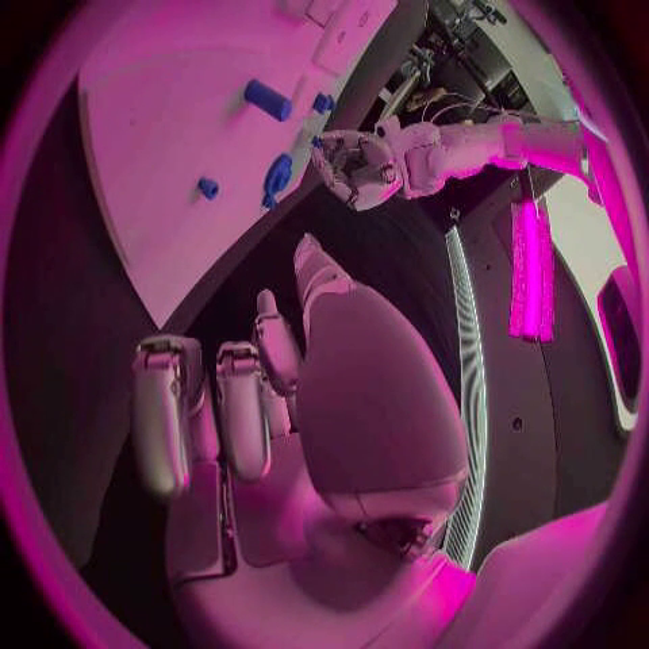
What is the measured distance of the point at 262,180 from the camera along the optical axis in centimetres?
23.6

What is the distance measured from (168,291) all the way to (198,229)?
0.228 feet

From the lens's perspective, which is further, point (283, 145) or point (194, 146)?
point (283, 145)

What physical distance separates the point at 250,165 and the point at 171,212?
114 mm

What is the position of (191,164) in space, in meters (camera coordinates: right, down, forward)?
(-0.102, -0.101, 0.102)

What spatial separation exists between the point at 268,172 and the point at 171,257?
17.4cm

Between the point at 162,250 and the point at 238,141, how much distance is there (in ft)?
0.364

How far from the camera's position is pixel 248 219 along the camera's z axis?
28.0cm

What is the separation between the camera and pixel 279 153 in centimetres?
22.3

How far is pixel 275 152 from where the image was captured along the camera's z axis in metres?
0.211

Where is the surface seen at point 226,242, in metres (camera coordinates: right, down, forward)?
(-0.148, -0.102, 0.257)

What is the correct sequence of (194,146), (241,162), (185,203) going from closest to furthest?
(194,146)
(185,203)
(241,162)

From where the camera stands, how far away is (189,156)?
0.096 m

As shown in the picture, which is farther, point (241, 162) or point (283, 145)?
point (283, 145)

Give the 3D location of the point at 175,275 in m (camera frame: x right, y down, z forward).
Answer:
(-0.167, -0.044, 0.169)

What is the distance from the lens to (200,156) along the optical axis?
0.345 feet

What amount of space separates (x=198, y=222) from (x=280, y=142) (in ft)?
0.483

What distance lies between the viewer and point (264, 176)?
0.232 m

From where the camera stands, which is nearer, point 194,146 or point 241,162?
point 194,146

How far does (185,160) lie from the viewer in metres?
0.094

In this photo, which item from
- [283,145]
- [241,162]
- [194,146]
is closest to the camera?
[194,146]

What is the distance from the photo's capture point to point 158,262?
0.131 metres

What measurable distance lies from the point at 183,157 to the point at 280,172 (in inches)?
7.33
